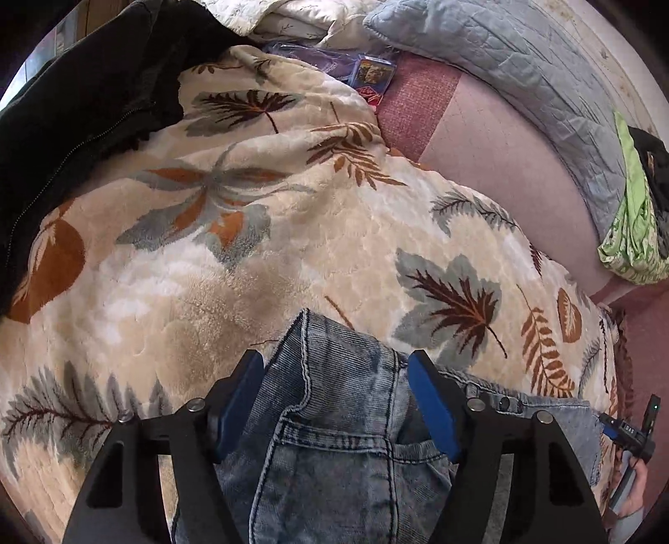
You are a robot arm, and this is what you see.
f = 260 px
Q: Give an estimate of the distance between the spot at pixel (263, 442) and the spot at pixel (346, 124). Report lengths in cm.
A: about 33.3 centimeters
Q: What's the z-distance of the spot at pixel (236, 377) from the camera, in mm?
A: about 88 millimeters
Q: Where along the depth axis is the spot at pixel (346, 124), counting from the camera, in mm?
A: about 276 millimeters
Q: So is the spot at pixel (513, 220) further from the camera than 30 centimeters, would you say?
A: yes
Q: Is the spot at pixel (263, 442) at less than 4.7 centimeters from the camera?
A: no
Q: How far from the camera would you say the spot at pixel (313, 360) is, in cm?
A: about 14.1 centimeters
